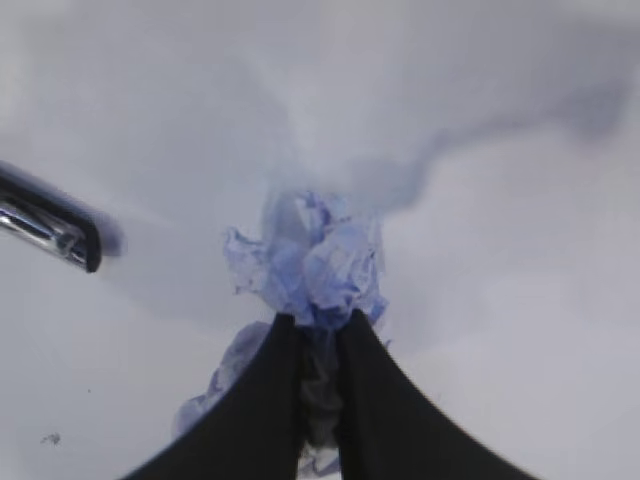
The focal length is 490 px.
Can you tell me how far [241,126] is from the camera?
0.428ft

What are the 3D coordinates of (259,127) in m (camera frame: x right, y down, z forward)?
(-0.016, -0.025, 0.130)

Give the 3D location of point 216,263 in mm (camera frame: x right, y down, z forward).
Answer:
(-32, 13, 150)

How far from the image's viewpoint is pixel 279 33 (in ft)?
0.392

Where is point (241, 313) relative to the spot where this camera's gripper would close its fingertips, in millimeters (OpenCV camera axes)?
(-25, 4, 37)

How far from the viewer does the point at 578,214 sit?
138 mm

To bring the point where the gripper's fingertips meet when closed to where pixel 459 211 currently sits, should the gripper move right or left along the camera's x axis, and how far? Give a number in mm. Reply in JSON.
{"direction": "right", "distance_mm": 40}

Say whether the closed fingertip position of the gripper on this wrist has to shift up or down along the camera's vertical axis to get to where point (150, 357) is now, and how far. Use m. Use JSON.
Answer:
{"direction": "down", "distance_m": 0.021}

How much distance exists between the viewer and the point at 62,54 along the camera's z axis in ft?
0.406

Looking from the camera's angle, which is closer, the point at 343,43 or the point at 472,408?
the point at 343,43

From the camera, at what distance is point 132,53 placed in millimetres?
123

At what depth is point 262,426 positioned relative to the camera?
0.071m

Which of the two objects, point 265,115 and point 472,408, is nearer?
point 265,115

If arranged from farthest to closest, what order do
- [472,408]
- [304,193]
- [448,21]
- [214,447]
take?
[472,408] > [304,193] > [448,21] > [214,447]

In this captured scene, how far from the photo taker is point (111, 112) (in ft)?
0.427

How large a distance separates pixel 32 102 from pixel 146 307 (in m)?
0.068

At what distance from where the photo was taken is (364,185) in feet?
0.449

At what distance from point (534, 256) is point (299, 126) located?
78mm

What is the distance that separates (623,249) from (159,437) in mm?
170

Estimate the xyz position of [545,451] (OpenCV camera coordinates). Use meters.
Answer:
(0.082, 0.084, 0.180)

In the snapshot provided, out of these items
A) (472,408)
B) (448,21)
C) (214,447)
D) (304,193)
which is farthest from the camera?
(472,408)

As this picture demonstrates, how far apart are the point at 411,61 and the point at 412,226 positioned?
0.151 ft

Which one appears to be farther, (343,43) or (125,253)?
(125,253)

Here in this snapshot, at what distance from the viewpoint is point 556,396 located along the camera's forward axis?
0.553 feet

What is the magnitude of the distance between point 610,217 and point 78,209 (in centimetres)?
15.1

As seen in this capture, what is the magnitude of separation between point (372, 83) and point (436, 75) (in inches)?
0.63

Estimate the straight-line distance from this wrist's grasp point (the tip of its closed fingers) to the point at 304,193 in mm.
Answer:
38
